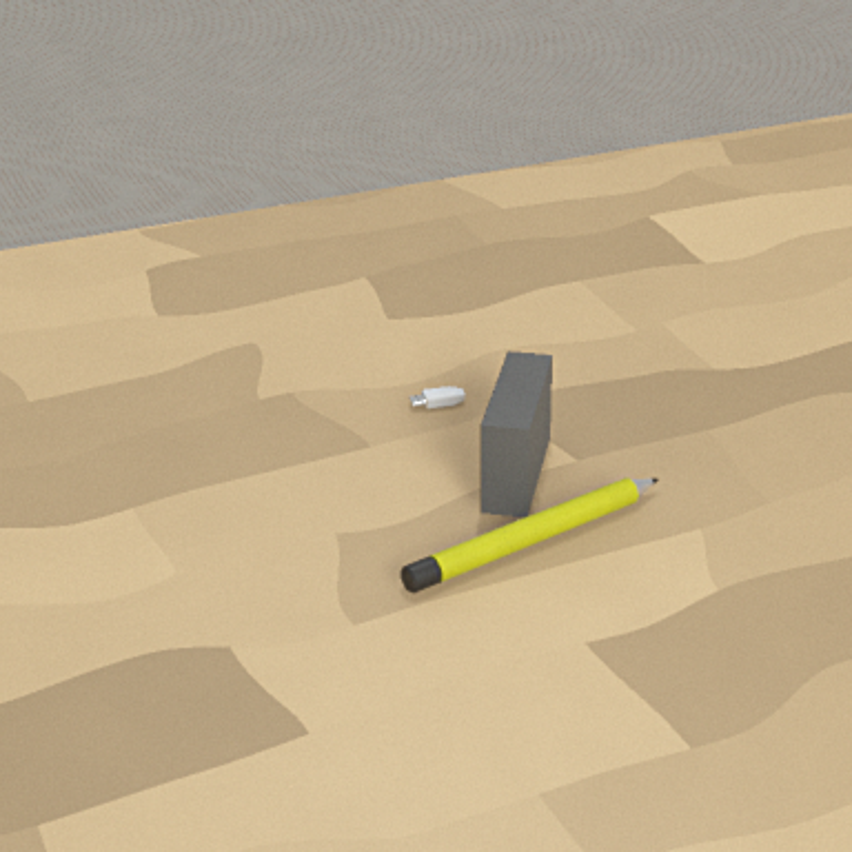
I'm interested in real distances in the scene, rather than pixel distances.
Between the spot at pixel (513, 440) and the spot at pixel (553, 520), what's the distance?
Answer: About 3.8 cm.
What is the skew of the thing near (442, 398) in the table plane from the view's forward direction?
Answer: About 76 deg.
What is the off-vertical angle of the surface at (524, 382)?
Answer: About 90 deg.
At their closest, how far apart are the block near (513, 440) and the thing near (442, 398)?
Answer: About 3.6 cm.
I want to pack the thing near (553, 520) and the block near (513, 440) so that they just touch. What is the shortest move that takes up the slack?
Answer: About 1.0 cm.
